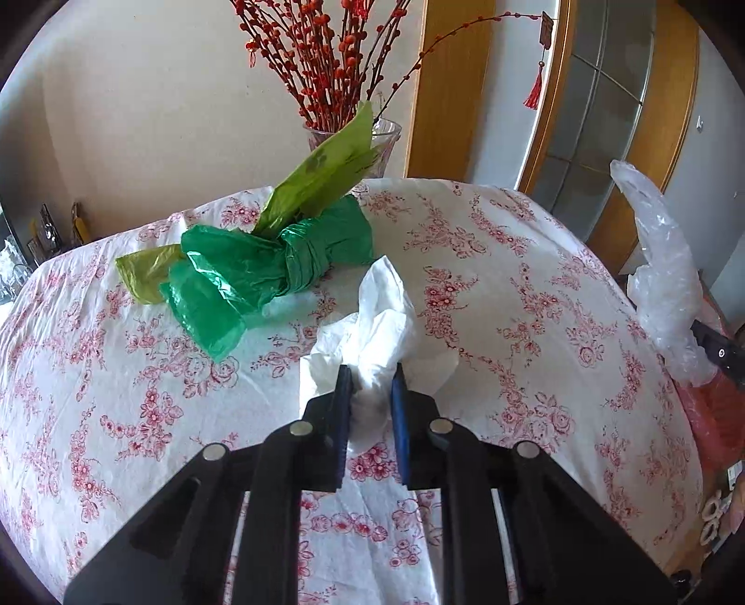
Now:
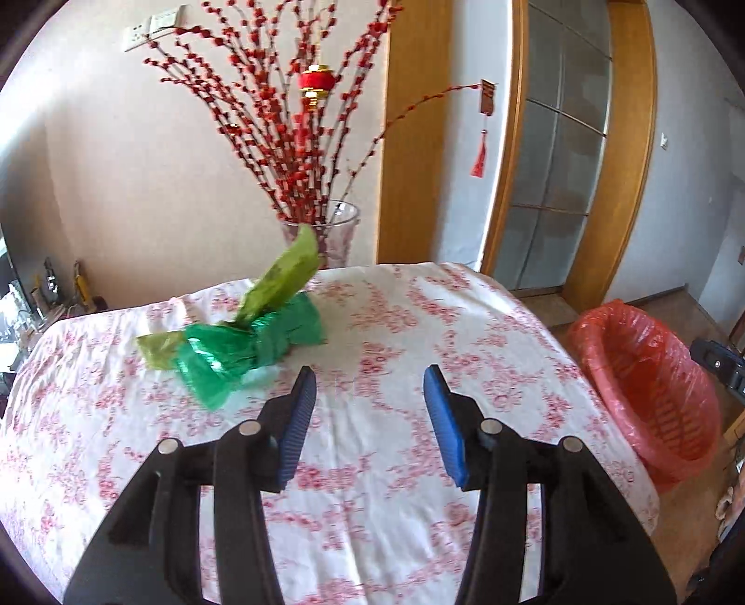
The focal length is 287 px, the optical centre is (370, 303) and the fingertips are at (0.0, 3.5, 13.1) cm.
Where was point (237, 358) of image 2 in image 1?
[258, 280]
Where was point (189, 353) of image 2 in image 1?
[186, 274]
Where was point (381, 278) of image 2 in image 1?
[438, 194]
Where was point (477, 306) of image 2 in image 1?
[545, 240]
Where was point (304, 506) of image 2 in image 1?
[362, 505]
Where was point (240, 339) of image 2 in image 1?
[262, 253]
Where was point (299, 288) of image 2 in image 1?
[345, 189]
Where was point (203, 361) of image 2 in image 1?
[207, 284]
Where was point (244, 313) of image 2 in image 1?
[269, 219]
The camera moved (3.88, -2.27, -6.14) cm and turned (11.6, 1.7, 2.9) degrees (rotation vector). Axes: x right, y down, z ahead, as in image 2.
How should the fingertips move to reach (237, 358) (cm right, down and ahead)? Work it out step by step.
In image 1: (258, 280)
Lens distortion: too large to triangulate
Estimated depth: about 19.2 cm
Right of the camera: about -9.8 cm
Down from the camera: about 4.0 cm
Offset = (right, down, depth) - fingertips = (-9.8, 4.0, 19.2) - (0.0, 3.5, 13.1) = (-9.8, 0.5, 6.1) cm
If I closed now, would that point be between the fingertips? no
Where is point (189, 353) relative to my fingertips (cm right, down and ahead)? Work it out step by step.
In image 1: (186, 274)
Lens distortion: too large to triangulate
Estimated depth: about 17.8 cm
Right of the camera: about -13.3 cm
Down from the camera: about 3.6 cm
Offset = (right, down, depth) - fingertips = (-13.3, 3.6, 17.8) - (0.0, 3.5, 13.1) = (-13.3, 0.1, 4.7) cm
If I closed now, would that point be between the fingertips? no
